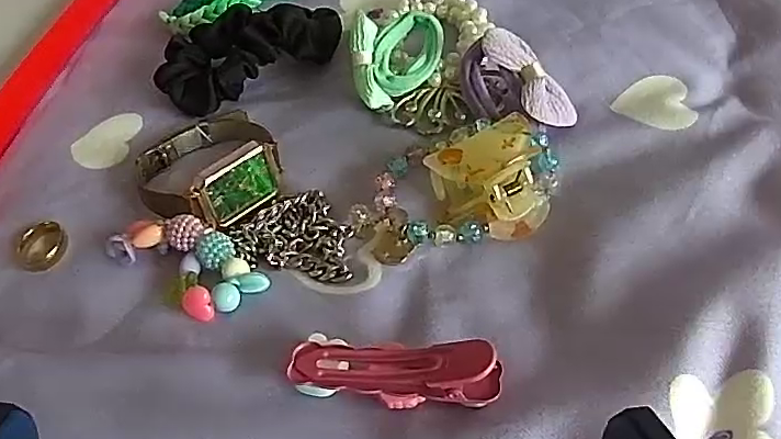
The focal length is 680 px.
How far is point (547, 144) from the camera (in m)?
0.248
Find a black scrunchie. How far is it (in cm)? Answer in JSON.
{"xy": [205, 67], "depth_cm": 31.5}
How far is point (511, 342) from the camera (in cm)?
19.0
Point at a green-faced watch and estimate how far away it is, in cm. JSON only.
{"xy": [242, 181], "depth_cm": 25.3}
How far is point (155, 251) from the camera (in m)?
0.248
